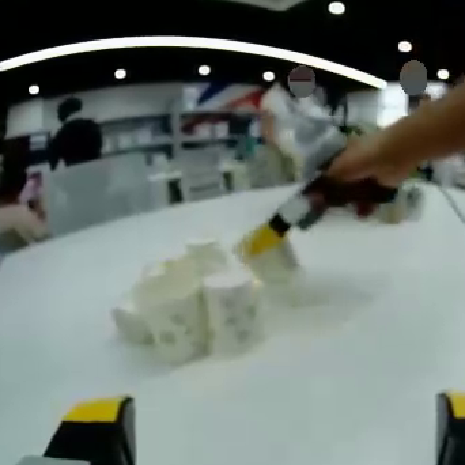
Q1. Is the paper cup at (x=233, y=302)'s width bigger than 80 millimeters? Return a boolean.
A1. False

Q2. Before I go further, how long is the paper cup at (x=233, y=302), in millimetres? Reply in plain English.
A2. It's about 88 millimeters long.

